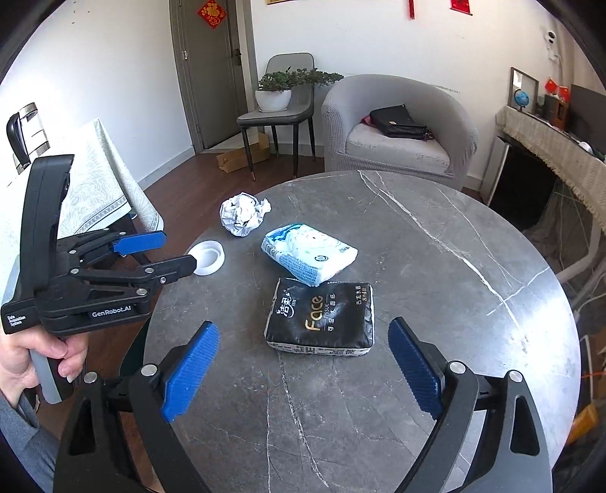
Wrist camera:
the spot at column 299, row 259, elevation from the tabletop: 0.030 meters
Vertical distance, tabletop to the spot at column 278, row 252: 0.026 meters
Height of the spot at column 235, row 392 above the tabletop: 0.000 meters
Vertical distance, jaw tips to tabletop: 0.044 meters
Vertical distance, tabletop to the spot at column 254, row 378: 0.000 meters
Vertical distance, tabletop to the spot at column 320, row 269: 0.031 meters
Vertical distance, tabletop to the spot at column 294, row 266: 0.026 meters
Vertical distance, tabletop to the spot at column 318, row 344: 0.020 meters
